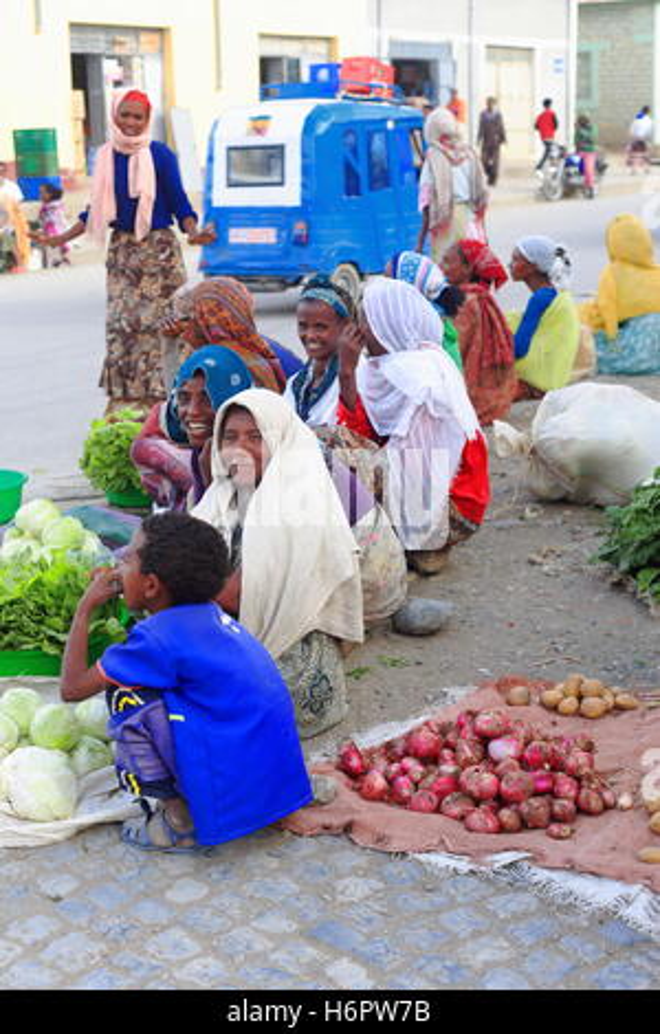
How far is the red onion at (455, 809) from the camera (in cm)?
385.4
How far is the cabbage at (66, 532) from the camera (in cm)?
529.3
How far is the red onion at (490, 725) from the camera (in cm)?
412.1
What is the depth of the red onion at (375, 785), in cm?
393.4
